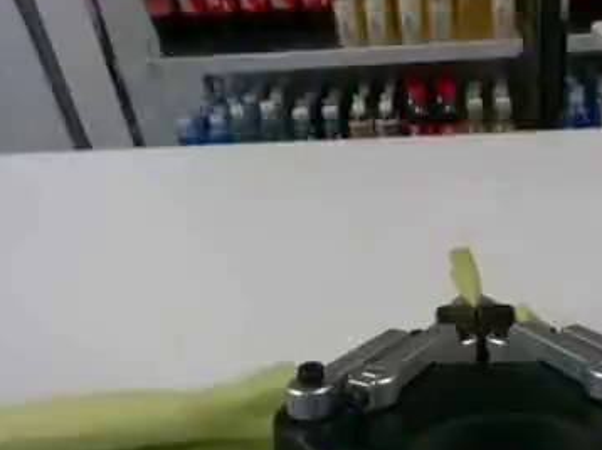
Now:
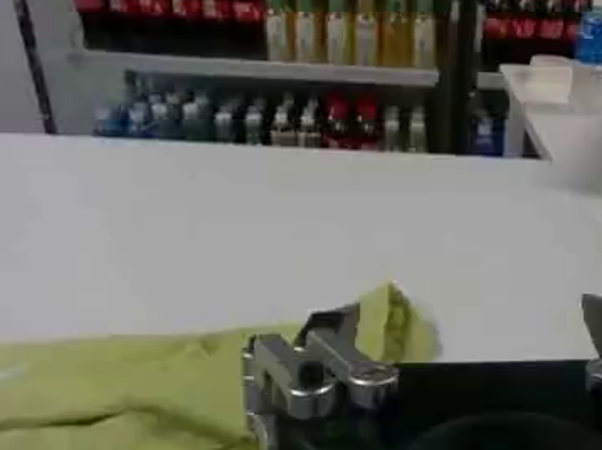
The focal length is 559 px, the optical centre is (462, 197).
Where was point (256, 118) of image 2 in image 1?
[333, 109]
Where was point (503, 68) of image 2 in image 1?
[597, 26]
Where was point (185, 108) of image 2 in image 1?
[262, 106]
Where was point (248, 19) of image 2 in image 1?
[315, 6]
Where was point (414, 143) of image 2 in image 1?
[500, 120]
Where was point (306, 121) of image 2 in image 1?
[385, 108]
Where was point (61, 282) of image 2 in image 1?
[122, 327]
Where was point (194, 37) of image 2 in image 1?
[265, 32]
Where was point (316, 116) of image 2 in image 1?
[395, 102]
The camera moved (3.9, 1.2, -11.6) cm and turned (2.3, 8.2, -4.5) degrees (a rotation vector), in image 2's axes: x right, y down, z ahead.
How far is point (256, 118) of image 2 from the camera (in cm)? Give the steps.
In image 1: (333, 109)
Lens distortion: small
Without the rotation = (333, 109) rotated by (-2.3, -8.2, 4.5) degrees = (253, 115)
Shift in x = 253 - 256 = -3 px, too small to triangulate
Depth ≈ 146.5 cm
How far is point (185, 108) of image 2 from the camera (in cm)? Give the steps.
In image 1: (262, 106)
Lens distortion: small
Without the rotation = (262, 106) rotated by (-2.3, -8.2, 4.5) degrees = (176, 104)
Shift in x = 176 - 185 = -9 px, too small to triangulate
Depth ≈ 142.6 cm
